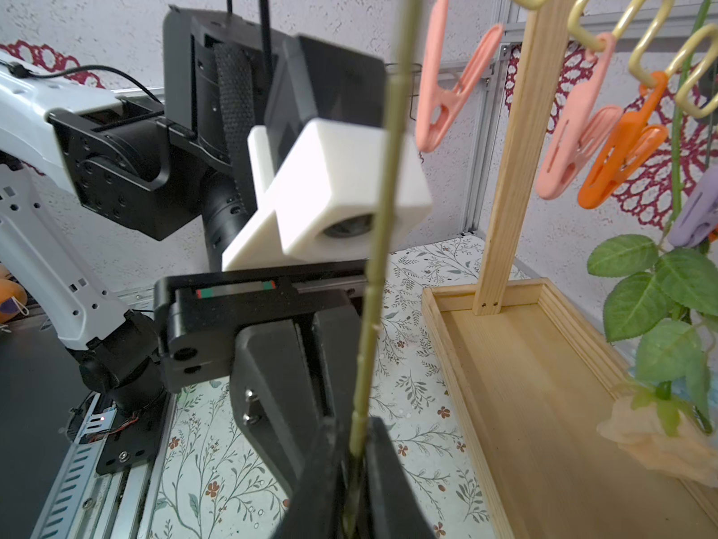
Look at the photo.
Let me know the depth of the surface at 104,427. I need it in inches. Depth: 17.1 inches.
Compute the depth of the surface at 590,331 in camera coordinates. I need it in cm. The depth is 48.4 centimetres.
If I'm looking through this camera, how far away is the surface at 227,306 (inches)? The depth is 4.5 inches.
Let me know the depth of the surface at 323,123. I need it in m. Roughly 0.072 metres.
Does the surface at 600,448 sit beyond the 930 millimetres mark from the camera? No
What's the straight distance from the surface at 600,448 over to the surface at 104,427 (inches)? ~26.8 inches
